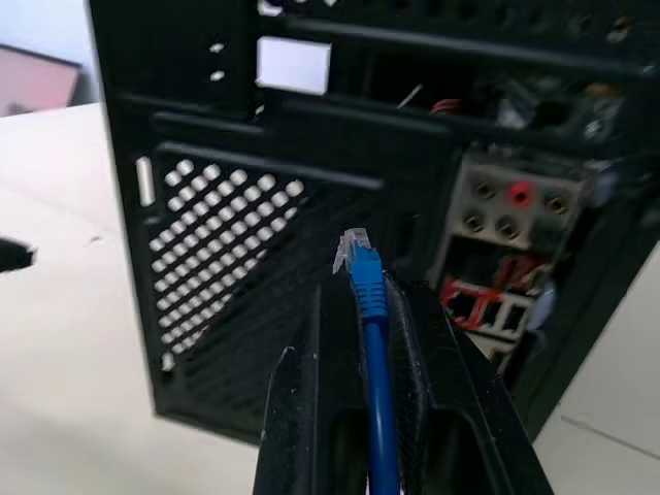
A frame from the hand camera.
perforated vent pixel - (221, 248)
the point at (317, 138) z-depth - 136 mm.
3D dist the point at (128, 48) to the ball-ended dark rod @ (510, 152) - Not in this picture.
